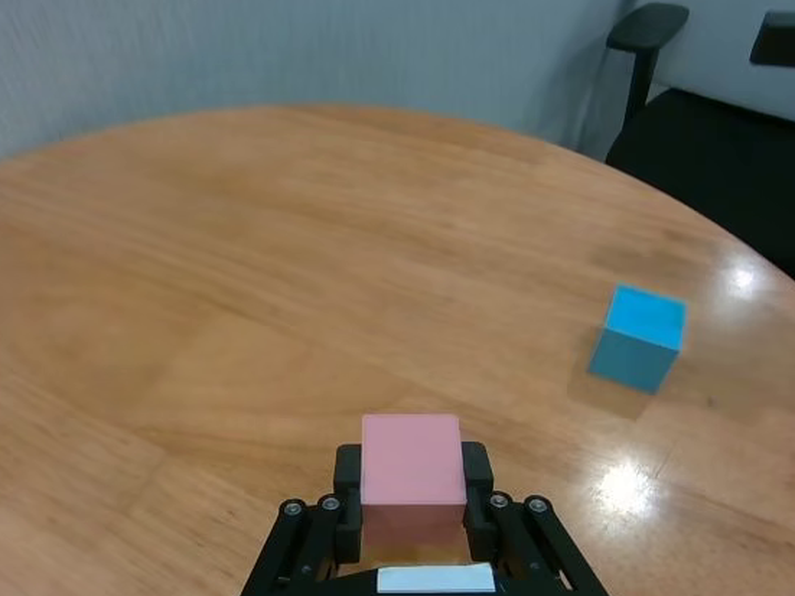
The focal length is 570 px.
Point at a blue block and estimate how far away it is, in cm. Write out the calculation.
Pixel: (639, 342)
Opposite edges: (626, 384), (656, 295)
Apparent size = sqrt((656 - 626)^2 + (384 - 295)^2) = 94 px
Real size: about 4.1 cm
Depth = focal length * real size / apparent size = 570 * 4.1 / 94 = 24.9 cm
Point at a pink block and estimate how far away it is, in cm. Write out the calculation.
Pixel: (413, 482)
Opposite edges: (413, 414), (413, 541)
Apparent size = 541 - 414 = 127 px
Real size: about 3.7 cm
Depth = focal length * real size / apparent size = 570 * 3.7 / 127 = 16.6 cm
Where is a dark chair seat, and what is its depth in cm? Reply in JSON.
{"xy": [762, 173], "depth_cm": 93.0}
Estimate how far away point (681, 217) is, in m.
0.331
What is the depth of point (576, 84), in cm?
110.8
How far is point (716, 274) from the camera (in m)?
0.298
